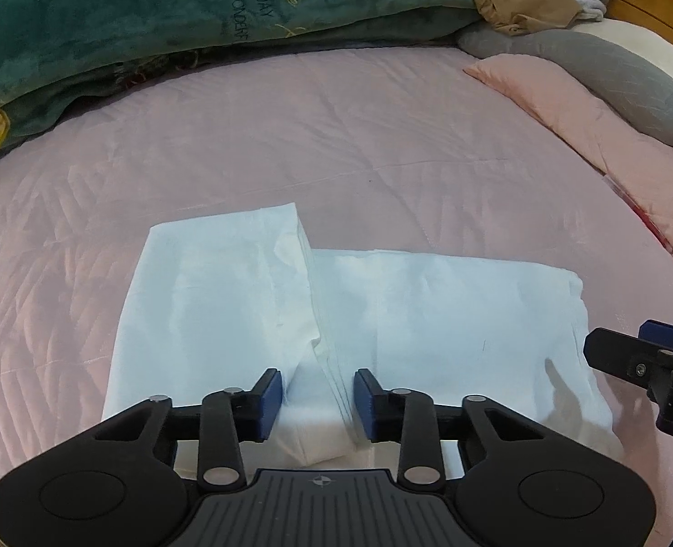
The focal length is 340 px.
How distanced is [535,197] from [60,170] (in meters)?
0.553

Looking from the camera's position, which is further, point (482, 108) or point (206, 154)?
point (482, 108)

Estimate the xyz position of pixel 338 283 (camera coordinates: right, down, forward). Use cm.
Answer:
(0.1, 0.6, 20.3)

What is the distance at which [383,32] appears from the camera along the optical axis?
0.601 metres

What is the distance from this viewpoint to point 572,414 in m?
0.147

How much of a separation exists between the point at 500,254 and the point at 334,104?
0.925 feet

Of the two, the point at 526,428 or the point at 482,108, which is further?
the point at 482,108

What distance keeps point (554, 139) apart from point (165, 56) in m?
0.669

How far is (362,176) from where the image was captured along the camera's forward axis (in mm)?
296

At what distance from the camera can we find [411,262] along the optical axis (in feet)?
0.684

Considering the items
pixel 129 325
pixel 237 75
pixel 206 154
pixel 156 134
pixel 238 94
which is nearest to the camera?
pixel 129 325

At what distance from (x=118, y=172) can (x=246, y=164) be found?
0.149 meters

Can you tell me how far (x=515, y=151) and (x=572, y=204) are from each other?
3.97 inches

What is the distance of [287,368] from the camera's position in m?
0.155

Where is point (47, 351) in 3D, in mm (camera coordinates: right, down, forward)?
(-199, 50, 168)

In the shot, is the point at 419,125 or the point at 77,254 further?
the point at 419,125

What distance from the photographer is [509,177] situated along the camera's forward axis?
0.319 m

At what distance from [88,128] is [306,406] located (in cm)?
52.1

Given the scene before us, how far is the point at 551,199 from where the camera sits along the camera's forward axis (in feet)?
0.994

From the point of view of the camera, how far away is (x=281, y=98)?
40.8cm

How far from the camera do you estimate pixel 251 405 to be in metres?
0.097

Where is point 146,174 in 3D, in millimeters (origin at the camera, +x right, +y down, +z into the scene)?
(-189, -102, 295)

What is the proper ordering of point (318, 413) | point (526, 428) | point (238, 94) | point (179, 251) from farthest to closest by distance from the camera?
point (238, 94)
point (179, 251)
point (318, 413)
point (526, 428)
